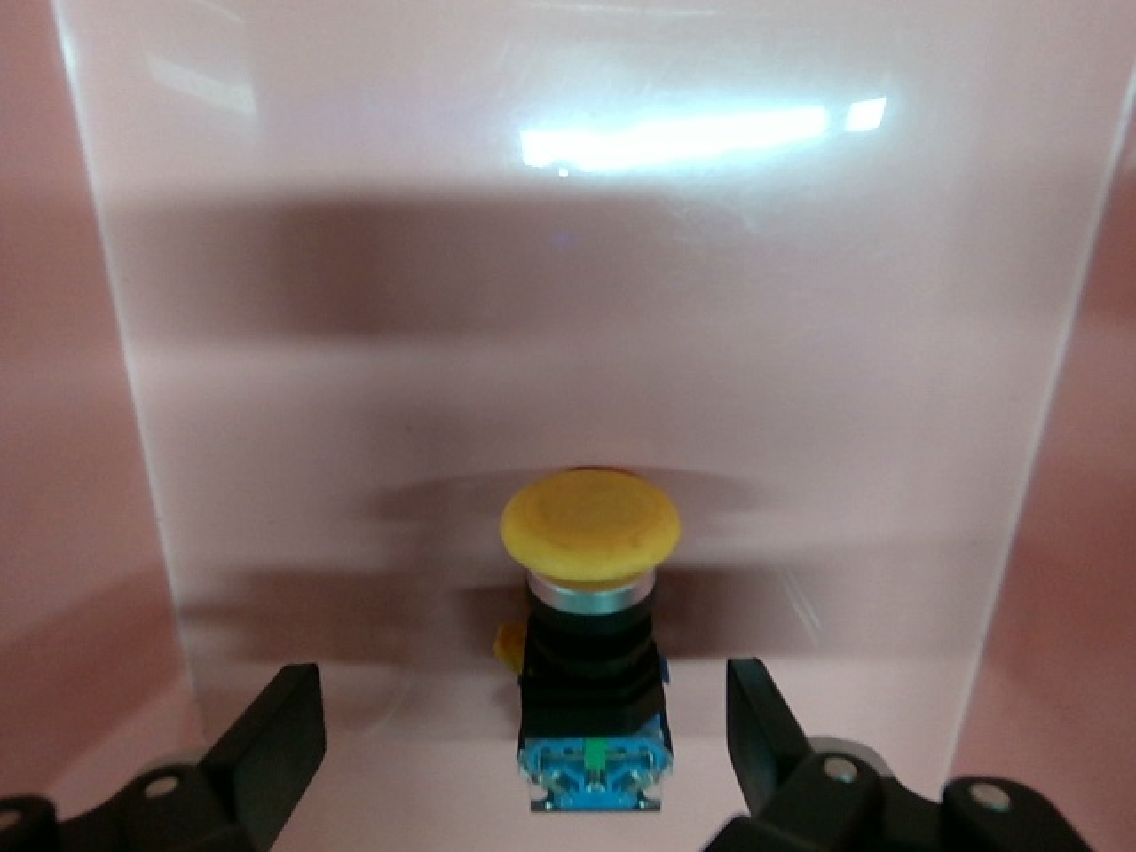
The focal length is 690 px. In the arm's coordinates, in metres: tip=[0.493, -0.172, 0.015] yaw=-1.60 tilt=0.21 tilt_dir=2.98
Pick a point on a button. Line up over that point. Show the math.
Button: at (588, 648)
Spot straight below the gripper: (527, 678)
Error right in the picture ≈ 0.015 m
Error up in the picture ≈ 0.010 m
Picture right, in the arm's axes = (cos(yaw), sin(yaw)) = (cos(-1.60), sin(-1.60)) = (-0.029, -1.000)
Picture up, in the arm's axes = (-sin(yaw), cos(yaw)) = (1.000, -0.029)
Move = error right × picture right + error up × picture up = 0.015 × (-0.029, -1.000) + 0.010 × (1.000, -0.029) = (0.010, -0.015) m
Goal = tip + move = (0.493, -0.172) + (0.010, -0.015) = (0.503, -0.187) m
Distance to move = √(0.010² + (-0.015)²) = 0.018 m
Lined up to begin with (within 0.02 m)? 0.018 < 0.02, so yes
